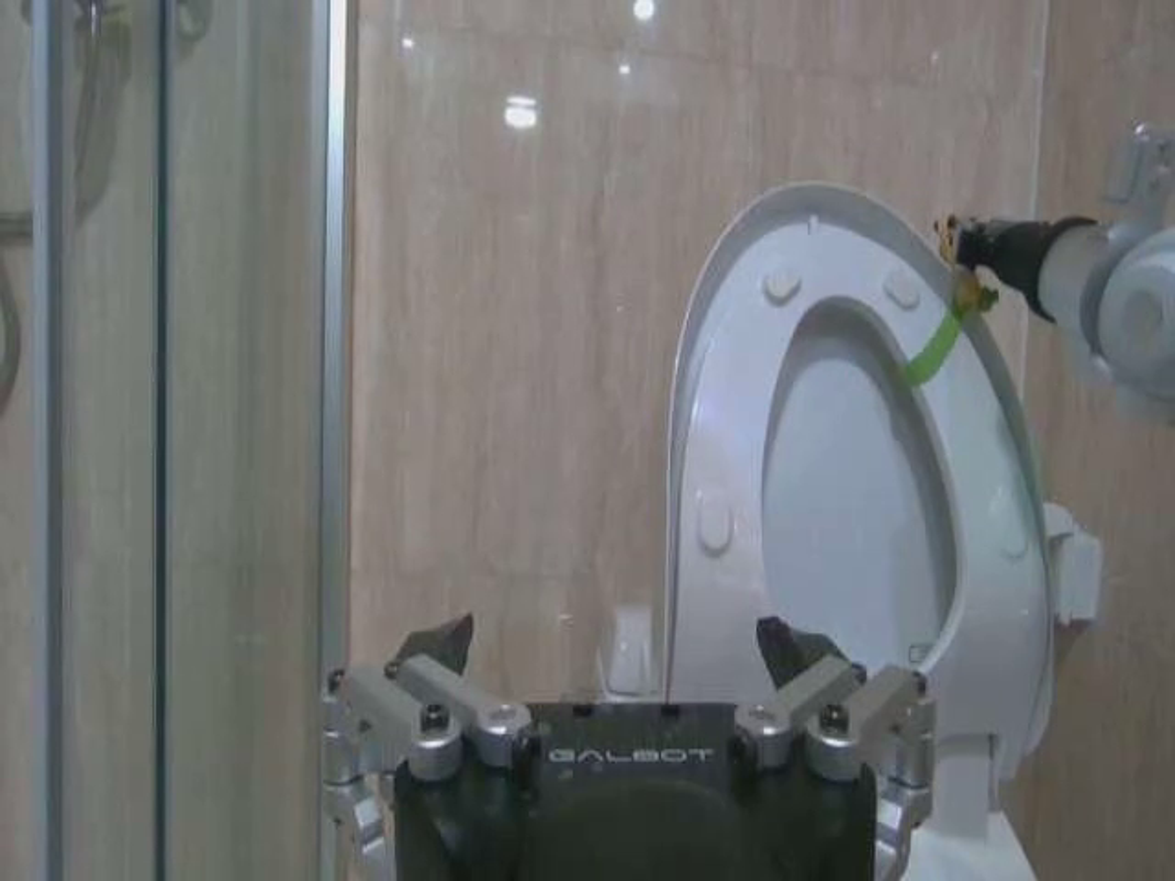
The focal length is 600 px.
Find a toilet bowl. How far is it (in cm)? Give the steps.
Position in the image: (850, 503)
Edges: (668, 528), (1044, 534)
Apparent size = sqrt((1044 - 668)**2 + (534 - 528)**2) = 376 px
Physical size ~ 38.4 cm
Distance = focal length * physical size / apparent size = 600 * 38.4 / 376 = 61.3 cm
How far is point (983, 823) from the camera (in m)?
0.582
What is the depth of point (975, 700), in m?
0.572
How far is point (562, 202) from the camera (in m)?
0.874
